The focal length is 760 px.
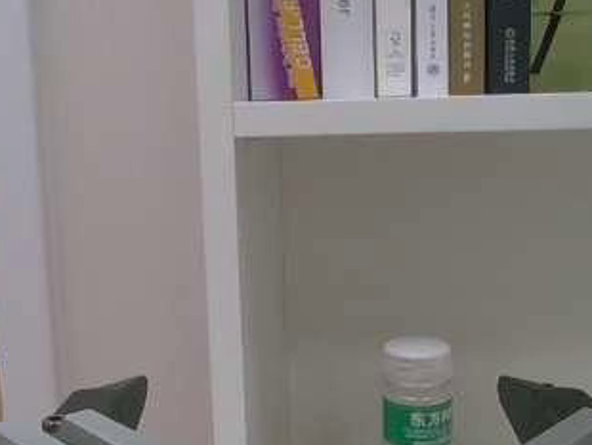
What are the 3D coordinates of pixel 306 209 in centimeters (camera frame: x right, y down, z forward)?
(0.8, -1.1, 62.5)

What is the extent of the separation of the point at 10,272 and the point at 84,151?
0.126 metres

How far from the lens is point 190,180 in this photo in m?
0.637

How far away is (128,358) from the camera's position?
0.665 m

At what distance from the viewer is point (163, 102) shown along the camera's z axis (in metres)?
0.629

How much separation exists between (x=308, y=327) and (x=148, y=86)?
243mm

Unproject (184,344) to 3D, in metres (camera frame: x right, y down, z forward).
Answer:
(-0.098, 0.107, 0.658)

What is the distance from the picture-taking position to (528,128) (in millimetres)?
375

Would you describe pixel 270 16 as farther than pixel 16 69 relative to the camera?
No

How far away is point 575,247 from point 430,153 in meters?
0.141

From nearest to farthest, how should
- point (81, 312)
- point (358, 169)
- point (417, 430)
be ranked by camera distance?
point (417, 430)
point (358, 169)
point (81, 312)

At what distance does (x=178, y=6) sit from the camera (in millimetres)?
616

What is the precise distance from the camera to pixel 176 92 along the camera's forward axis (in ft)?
2.056

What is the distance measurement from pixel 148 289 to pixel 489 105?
0.378 metres

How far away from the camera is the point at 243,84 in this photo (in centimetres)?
42.0

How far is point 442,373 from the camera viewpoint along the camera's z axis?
0.427m

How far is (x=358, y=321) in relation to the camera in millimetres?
636

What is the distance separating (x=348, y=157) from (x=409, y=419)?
0.829ft

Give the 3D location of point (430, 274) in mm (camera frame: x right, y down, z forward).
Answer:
(111, 43, 626)

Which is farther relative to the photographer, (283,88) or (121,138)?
(121,138)

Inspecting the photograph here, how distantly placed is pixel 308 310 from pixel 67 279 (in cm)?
21.4

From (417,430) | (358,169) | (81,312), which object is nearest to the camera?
(417,430)

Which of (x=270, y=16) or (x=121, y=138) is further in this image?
(x=121, y=138)
